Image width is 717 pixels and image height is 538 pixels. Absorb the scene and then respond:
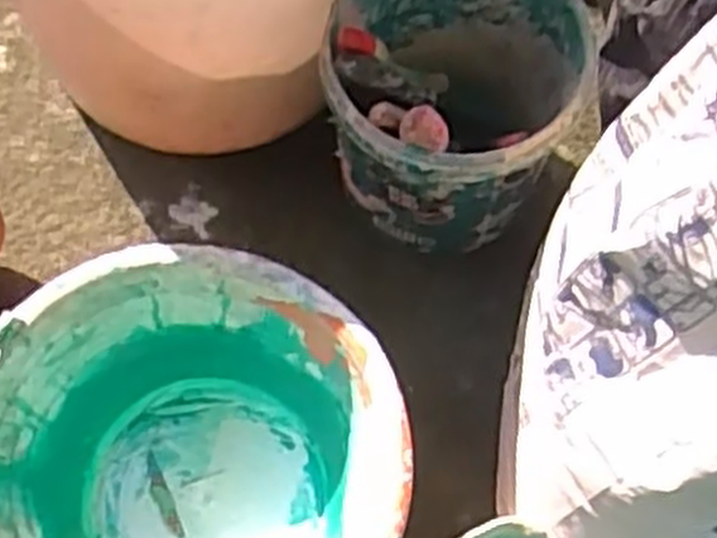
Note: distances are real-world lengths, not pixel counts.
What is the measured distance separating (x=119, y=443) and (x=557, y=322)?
0.319 m

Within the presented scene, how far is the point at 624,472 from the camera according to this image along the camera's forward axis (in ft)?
1.541

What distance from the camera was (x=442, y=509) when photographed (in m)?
0.666

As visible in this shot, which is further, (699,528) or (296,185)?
(296,185)

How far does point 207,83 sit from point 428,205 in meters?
0.166

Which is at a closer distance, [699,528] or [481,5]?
[699,528]

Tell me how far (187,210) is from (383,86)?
21.5 centimetres

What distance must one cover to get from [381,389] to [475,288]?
0.650 ft

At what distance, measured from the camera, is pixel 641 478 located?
456 mm

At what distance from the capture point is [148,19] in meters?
0.594

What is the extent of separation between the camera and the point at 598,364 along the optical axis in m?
0.475

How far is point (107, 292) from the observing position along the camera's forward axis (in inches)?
21.74

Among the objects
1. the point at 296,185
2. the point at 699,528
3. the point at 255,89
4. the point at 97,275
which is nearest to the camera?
the point at 699,528

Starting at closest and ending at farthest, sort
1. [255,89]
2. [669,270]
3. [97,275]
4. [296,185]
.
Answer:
[669,270]
[97,275]
[255,89]
[296,185]

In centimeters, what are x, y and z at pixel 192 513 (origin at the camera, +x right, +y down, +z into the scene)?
(-11.2, 16.4, 63.3)

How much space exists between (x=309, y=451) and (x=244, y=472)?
0.155 feet

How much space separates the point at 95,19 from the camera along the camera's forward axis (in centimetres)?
58.6

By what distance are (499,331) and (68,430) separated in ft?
0.998

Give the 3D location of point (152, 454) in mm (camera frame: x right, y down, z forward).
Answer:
(-141, 126, 645)

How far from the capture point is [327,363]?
56.2 cm

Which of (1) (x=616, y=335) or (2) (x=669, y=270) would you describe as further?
(1) (x=616, y=335)

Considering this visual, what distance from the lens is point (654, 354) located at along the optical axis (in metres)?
0.444

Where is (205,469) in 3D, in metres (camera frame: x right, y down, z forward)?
(-0.104, 0.136, 0.643)
